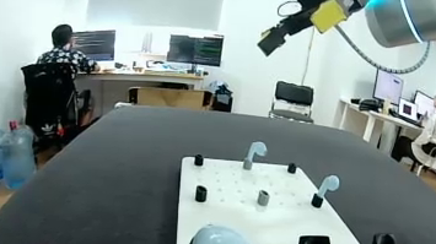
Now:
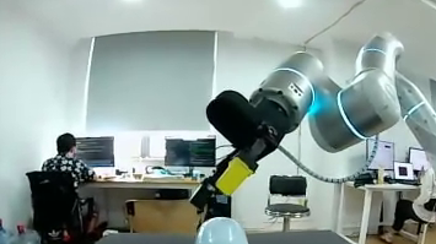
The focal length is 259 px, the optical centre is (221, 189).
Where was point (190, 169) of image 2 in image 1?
[193, 66]
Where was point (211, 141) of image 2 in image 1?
[219, 41]
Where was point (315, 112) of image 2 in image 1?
[374, 4]
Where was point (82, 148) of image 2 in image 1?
[81, 43]
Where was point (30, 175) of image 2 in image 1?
[24, 69]
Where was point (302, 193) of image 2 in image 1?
[308, 103]
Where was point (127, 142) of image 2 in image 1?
[128, 37]
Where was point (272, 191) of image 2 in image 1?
[277, 97]
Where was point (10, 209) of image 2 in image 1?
[2, 104]
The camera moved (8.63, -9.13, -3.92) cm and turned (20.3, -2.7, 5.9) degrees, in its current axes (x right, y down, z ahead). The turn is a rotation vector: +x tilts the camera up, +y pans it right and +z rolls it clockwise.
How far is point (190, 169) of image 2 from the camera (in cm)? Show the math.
Match in image 1: (193, 66)
Lens distortion: too large to triangulate
Estimated depth ≈ 268.8 cm
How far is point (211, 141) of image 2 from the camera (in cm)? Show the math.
Match in image 1: (219, 41)
Lens distortion: too large to triangulate
Estimated depth ≈ 267.6 cm
